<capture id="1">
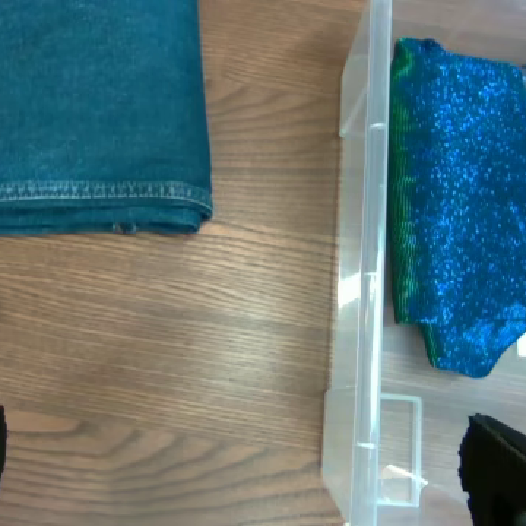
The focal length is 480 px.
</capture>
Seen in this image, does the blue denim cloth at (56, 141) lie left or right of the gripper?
left
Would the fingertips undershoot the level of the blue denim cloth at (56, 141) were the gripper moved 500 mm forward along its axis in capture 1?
no
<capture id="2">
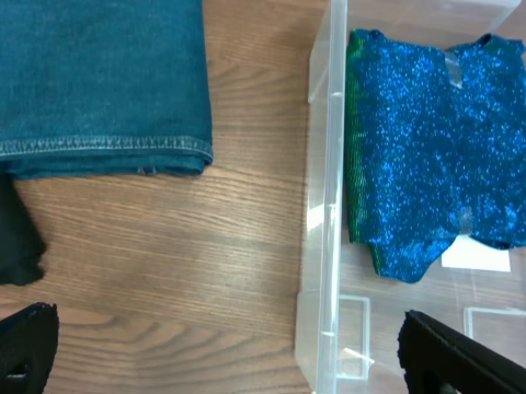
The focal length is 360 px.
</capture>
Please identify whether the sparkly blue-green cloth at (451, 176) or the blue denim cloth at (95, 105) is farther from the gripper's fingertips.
the sparkly blue-green cloth
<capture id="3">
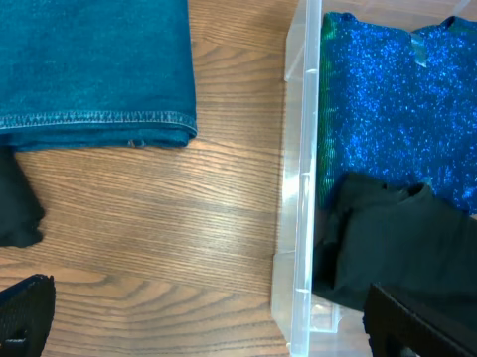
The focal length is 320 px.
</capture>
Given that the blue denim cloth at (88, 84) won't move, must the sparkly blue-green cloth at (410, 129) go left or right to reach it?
left
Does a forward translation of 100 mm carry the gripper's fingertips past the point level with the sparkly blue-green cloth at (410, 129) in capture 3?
no
